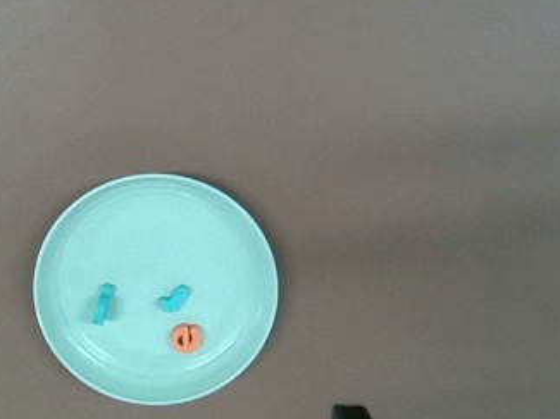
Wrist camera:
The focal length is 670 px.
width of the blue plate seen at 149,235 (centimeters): 20
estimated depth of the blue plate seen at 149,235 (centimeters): 55
